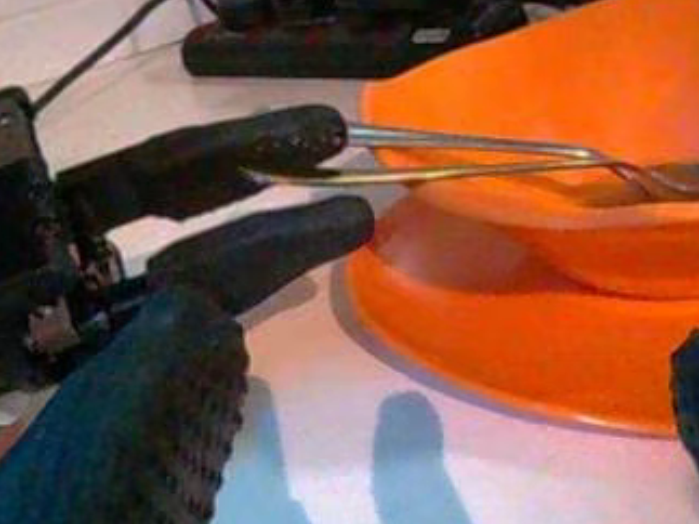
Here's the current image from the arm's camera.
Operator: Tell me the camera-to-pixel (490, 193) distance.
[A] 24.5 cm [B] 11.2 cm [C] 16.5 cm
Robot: A
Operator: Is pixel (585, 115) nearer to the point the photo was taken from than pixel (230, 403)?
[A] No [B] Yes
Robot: A
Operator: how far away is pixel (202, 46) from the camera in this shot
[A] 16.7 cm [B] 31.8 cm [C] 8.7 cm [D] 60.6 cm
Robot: D
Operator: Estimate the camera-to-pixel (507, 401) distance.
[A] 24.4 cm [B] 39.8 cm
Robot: A
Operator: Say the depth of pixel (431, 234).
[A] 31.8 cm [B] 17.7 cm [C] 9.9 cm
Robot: A
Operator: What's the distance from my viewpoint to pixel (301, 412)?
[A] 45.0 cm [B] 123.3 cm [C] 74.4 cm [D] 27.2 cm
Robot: D
